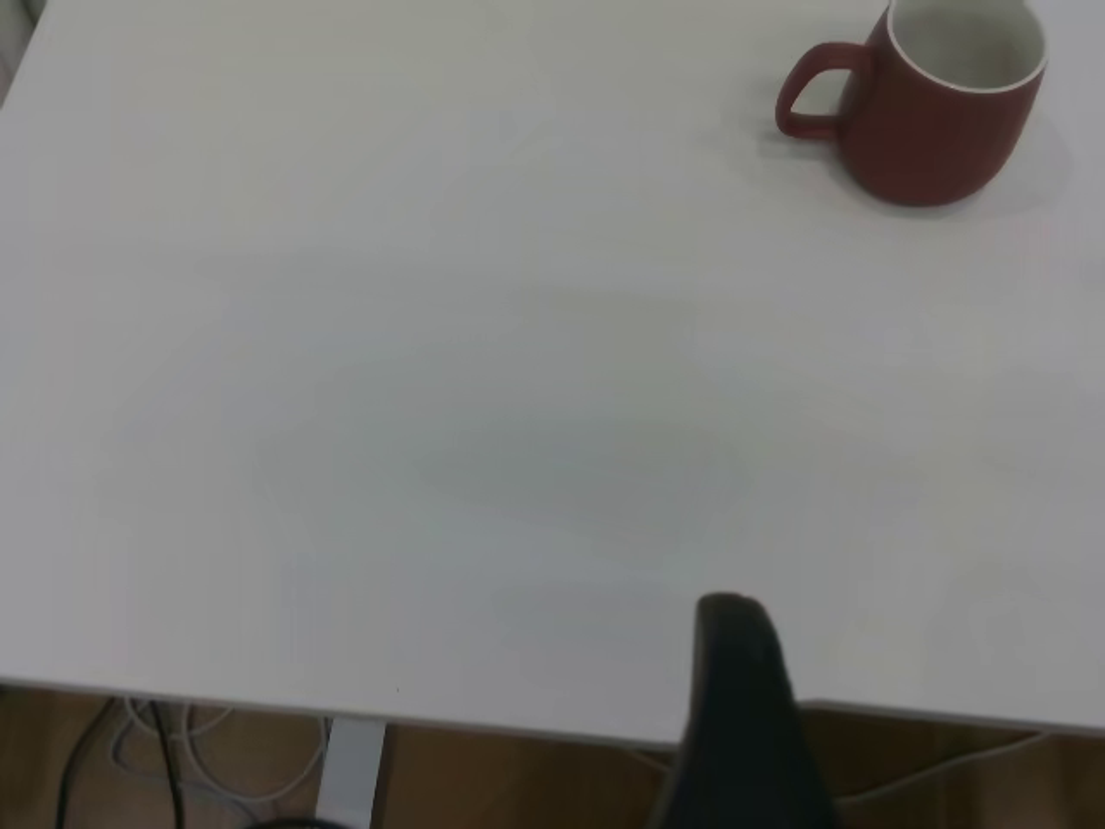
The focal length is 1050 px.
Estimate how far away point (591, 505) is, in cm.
48.2
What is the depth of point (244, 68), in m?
0.583
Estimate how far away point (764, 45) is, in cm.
60.0
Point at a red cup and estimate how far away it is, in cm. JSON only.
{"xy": [943, 97], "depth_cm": 48.6}
